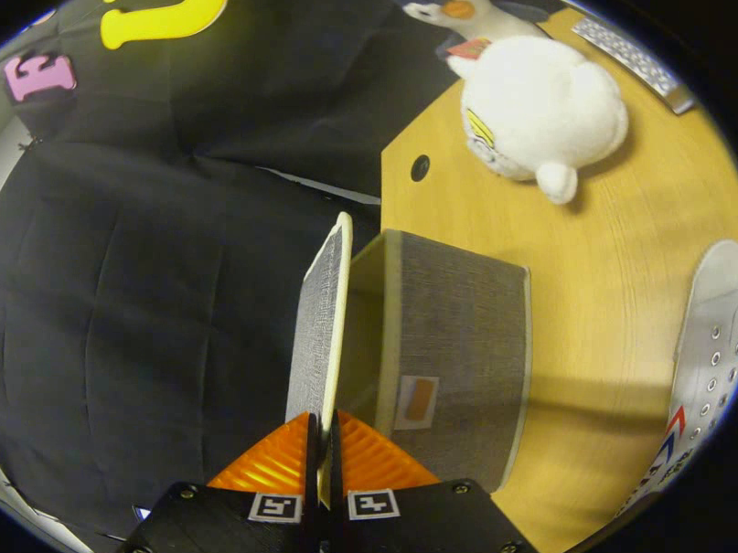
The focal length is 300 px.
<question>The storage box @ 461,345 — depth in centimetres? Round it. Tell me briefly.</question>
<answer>About 21cm from the camera.</answer>
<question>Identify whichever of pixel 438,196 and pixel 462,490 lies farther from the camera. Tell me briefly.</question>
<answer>Pixel 438,196 is deeper.</answer>
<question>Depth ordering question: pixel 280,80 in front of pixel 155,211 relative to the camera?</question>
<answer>Yes</answer>
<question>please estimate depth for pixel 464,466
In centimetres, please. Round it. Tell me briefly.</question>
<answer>Close to 19cm.</answer>
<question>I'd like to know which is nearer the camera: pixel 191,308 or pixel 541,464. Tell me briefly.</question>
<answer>Pretty sure it's pixel 541,464.</answer>
